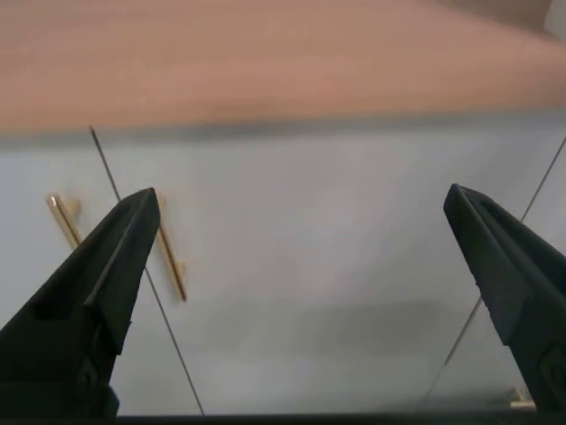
Does pixel column 150, row 374 lie beyond 140cm of the camera? Write 1 for yes and 0 for no. Answer: 0
Pixel column 158, row 178 or pixel column 363, row 247, which one's closer? Answer: Pixel column 158, row 178.
Estimate the real-world distance between pixel column 158, row 178 and pixel column 228, row 121. (in cm) Answer: 8.5cm.
